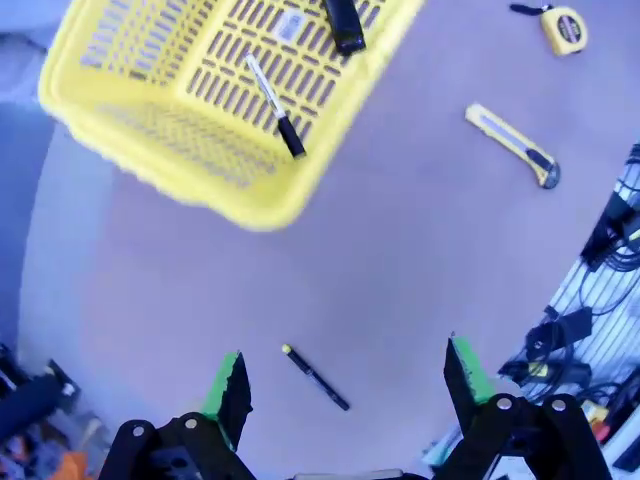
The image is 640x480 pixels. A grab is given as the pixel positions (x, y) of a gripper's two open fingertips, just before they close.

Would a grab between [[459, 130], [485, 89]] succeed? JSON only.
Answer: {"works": false, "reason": "off_balance"}

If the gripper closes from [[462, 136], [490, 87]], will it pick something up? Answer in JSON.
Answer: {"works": false, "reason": "off_balance"}

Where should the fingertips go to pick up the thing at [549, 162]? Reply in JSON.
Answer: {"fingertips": [[507, 159], [525, 128]]}

